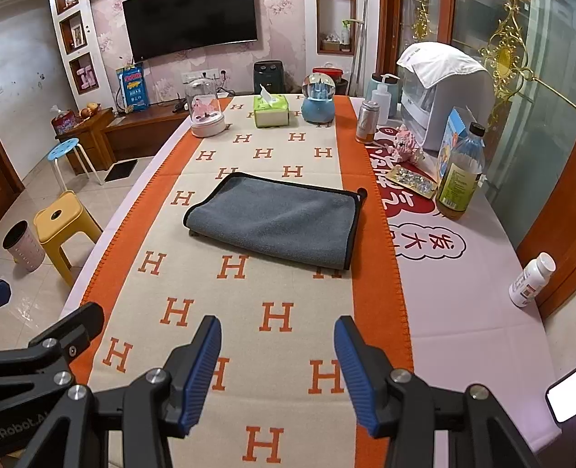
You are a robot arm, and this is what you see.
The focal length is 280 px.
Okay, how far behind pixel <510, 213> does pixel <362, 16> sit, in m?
0.90 m.
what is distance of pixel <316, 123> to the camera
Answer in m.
0.79 m.
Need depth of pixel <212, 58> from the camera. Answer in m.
1.91 m.
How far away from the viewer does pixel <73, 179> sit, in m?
2.08 m.
